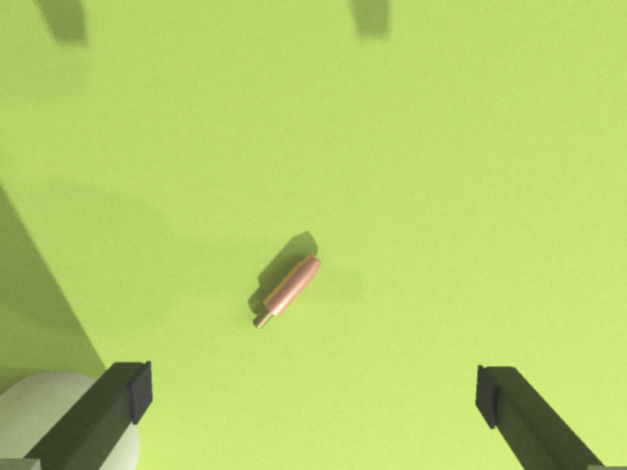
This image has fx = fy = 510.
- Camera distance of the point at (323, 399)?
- 244 mm
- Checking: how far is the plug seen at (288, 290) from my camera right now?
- 223 mm
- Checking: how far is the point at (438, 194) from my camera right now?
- 227 mm
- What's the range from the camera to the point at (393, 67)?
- 216 mm
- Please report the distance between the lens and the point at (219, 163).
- 223 mm
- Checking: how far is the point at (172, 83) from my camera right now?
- 216 mm
